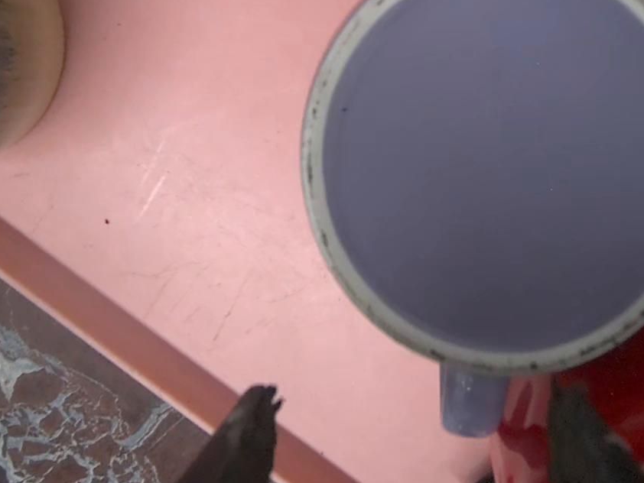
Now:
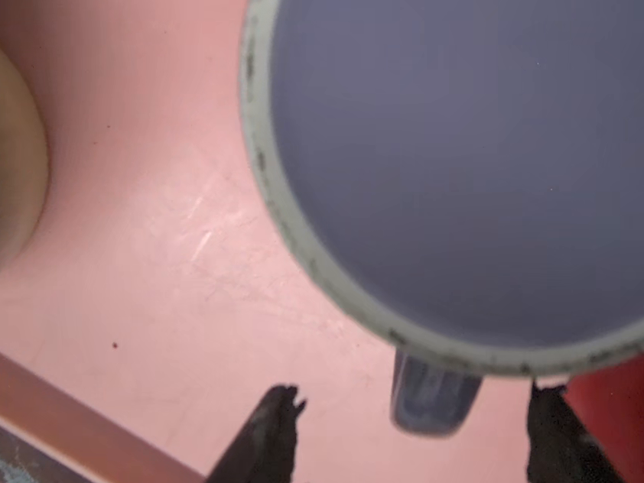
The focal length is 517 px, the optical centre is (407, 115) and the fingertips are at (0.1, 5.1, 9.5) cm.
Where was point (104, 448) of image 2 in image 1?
[94, 313]
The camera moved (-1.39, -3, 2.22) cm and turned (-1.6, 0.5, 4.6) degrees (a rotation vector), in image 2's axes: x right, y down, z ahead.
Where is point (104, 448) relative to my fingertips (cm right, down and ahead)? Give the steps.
Same point in image 1: (94, 313)
Lens distortion: small
With the camera's turn undone = (94, 313) rotated by (1.6, -0.5, -4.6) degrees = (108, 322)
Shift in y = 322 - 448 = -126 px
Pixels from centre = 322 - 115 = 207 px
Depth = (focal length · move down - pixels from centre · move ahead) / shift = (517 · (-3) - 207 · 2.22) / (-126) = (-1551 - 459.54) / (-126) = -2010.54 / (-126) = 16.0 cm
Right of the camera ≈ -9.4 cm
Down from the camera ≈ 9.6 cm
From the fingertips = (right, down, depth) - fingertips = (-9.4, 9.6, 16.0) - (0.1, 5.1, 9.5) = (-9.5, 4.5, 6.5) cm
Would the fingertips close on that exact spot? no
